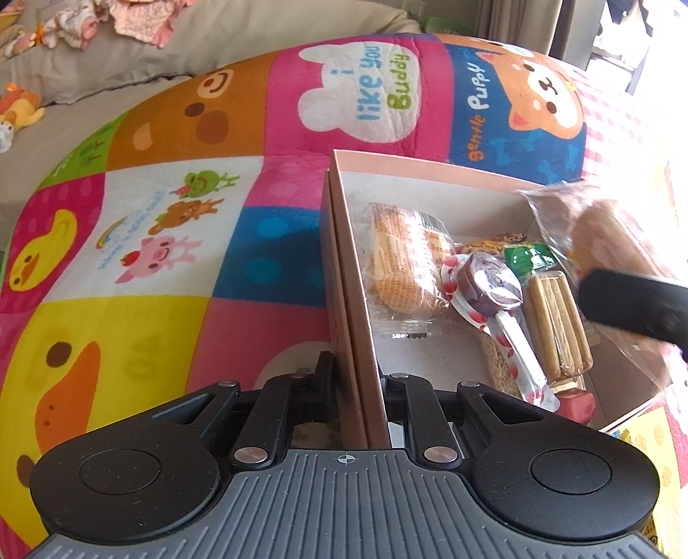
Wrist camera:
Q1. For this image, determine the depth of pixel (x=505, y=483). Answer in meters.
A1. 0.05

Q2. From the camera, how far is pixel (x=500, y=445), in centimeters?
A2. 6

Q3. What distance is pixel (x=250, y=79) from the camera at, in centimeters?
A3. 28

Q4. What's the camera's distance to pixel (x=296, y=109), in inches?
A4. 12

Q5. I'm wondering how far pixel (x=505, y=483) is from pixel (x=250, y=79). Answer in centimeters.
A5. 37

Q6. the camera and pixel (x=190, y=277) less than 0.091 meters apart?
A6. no

